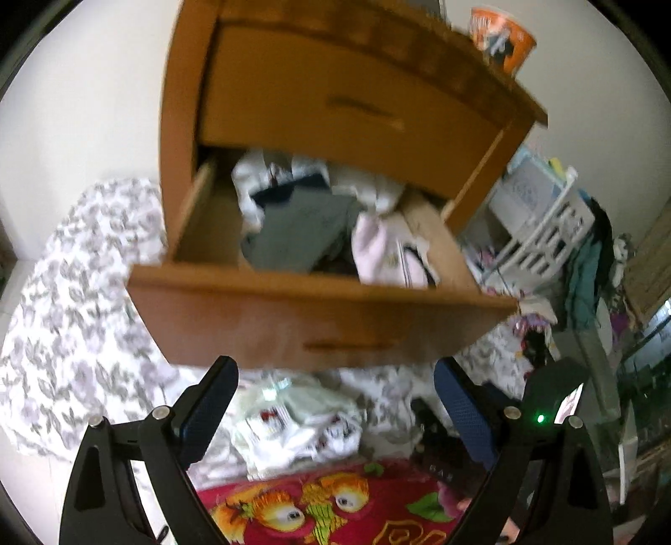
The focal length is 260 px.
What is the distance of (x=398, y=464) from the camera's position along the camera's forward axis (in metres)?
0.27

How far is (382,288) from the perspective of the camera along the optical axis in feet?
0.61

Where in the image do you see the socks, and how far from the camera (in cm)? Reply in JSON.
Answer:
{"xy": [302, 432], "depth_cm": 26.4}

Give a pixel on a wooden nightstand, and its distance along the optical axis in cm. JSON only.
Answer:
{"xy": [335, 97], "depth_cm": 22.3}

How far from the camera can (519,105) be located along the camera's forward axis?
0.21 metres

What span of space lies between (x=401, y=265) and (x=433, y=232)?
129 millimetres

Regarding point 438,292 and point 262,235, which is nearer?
point 438,292

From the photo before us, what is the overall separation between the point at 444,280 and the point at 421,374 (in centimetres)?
21.5

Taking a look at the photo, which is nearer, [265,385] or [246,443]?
[246,443]

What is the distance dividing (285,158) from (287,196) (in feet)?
0.19

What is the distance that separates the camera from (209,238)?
27.3 cm

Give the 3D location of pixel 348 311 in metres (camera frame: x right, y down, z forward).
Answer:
(0.010, 0.017, 0.186)

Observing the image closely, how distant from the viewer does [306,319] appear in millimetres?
186

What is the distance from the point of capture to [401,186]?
0.42m

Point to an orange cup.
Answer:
(503, 37)

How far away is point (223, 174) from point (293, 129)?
145 mm

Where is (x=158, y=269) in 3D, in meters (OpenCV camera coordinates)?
(-0.109, -0.012, 0.133)

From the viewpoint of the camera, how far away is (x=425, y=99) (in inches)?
9.03

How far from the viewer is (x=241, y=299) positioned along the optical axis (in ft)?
0.51

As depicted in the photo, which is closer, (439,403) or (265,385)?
(265,385)
